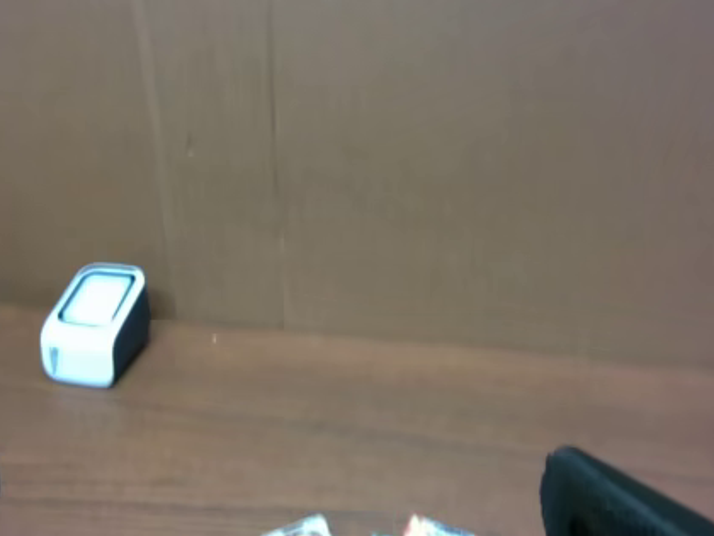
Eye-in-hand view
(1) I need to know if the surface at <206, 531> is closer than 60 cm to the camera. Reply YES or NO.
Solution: YES.
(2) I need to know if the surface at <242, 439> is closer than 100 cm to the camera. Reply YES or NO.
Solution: YES.
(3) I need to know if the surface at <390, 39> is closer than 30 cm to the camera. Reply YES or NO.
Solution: NO.
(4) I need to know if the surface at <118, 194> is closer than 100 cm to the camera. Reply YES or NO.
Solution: YES.
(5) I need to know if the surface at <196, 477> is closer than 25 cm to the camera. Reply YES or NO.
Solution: NO.
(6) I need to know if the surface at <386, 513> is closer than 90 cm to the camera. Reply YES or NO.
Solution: YES.
